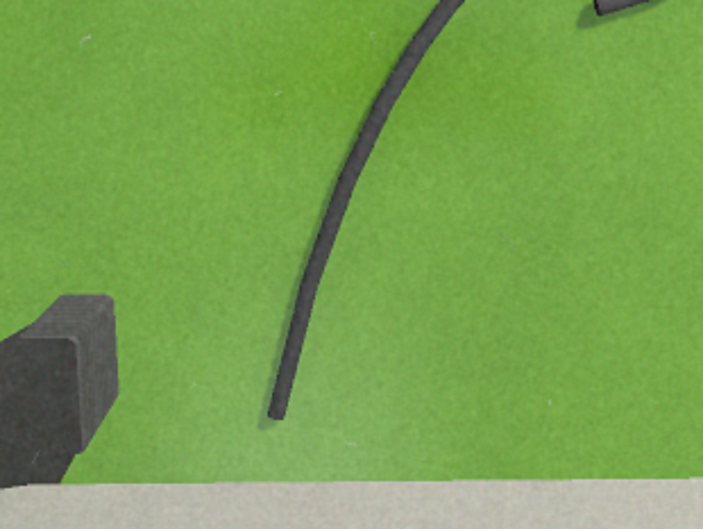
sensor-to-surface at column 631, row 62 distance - 25.0 cm
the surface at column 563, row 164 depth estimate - 25.9 cm
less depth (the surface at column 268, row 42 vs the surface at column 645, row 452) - the surface at column 268, row 42
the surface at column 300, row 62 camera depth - 25.0 cm
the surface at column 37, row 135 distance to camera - 25.7 cm
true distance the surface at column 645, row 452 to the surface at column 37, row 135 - 19.7 cm
